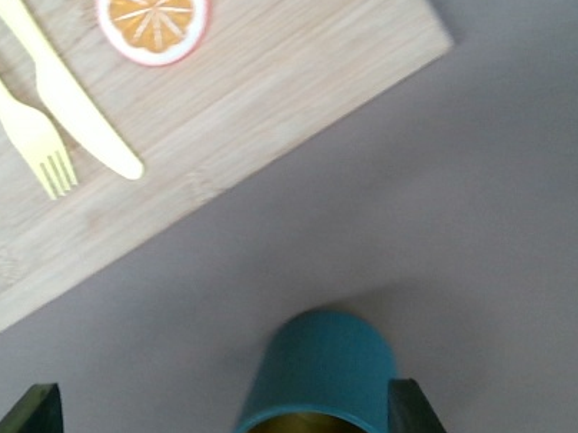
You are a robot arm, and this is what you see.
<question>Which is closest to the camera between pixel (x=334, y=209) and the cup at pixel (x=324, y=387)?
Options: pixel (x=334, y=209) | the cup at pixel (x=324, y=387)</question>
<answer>the cup at pixel (x=324, y=387)</answer>
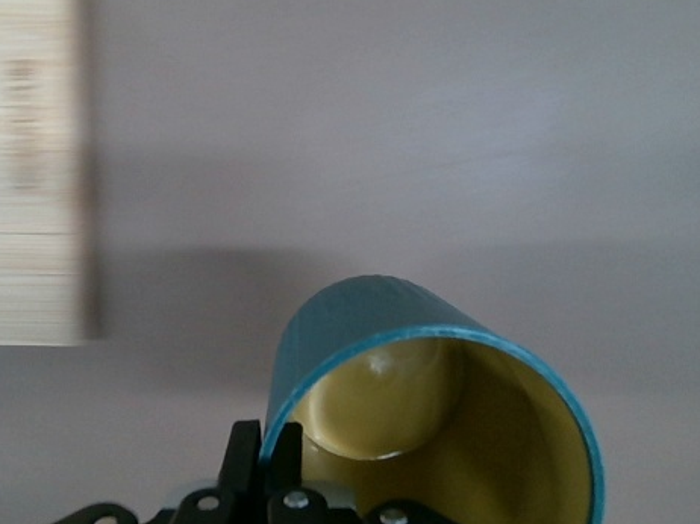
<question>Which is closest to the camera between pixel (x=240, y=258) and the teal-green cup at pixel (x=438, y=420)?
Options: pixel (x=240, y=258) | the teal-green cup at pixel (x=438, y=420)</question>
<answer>the teal-green cup at pixel (x=438, y=420)</answer>
